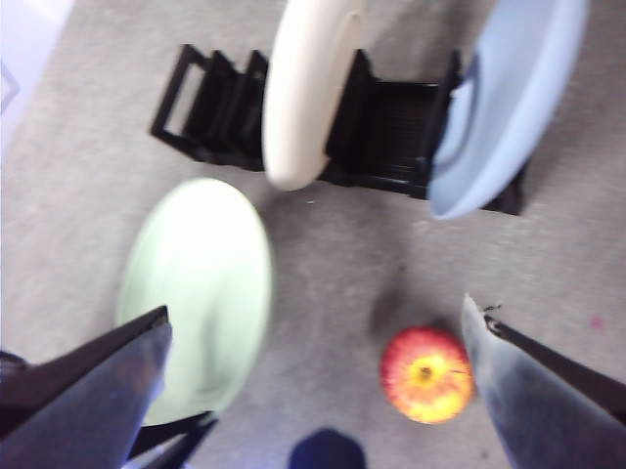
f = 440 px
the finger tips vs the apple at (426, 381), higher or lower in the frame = Higher
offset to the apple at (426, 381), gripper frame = Right 7.8 centimeters, then down 14.5 centimeters, then forward 14.5 centimeters
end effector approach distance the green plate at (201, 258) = 25.3 centimeters
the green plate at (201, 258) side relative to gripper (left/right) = Left
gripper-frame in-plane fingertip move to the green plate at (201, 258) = Left 10.9 centimeters, then down 9.5 centimeters
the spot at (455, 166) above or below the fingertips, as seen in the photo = Above
